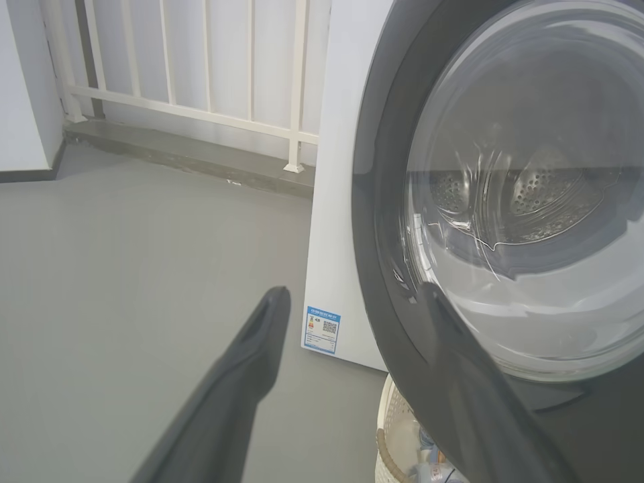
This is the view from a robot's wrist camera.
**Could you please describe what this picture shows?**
A two-fingered gripper is in front of a front-loading washing machine with its round door in view, on a grey floor with a pale railing behind and a white basket below.

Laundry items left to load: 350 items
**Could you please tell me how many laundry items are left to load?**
There are 350 items left to load.

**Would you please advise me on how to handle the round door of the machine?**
Hold it by its rim and swing it gently on its hinge without forcing it.

**Point (594, 84): less than 70 centimeters from camera? (Y/N)**
Y

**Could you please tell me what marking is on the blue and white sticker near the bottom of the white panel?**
A QR code and printed text

**In terms of depth, which comes first from the camera: point (349, 456) or the white railing near (208, 74)?**
point (349, 456)

